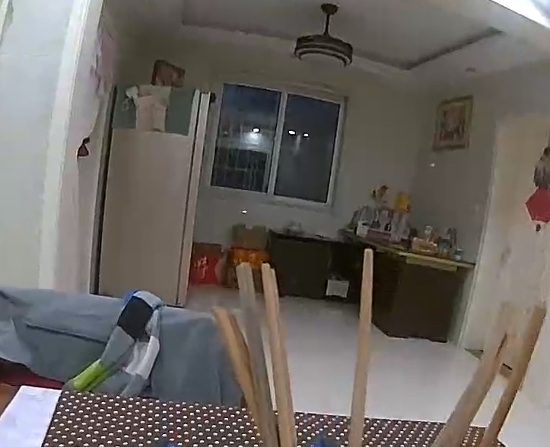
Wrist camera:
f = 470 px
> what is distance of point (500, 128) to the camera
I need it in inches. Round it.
144
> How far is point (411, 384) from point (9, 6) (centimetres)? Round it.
304
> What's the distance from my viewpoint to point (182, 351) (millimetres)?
624
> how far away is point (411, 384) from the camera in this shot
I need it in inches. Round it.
105
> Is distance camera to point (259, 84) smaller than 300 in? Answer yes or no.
yes
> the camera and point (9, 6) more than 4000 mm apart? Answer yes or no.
no
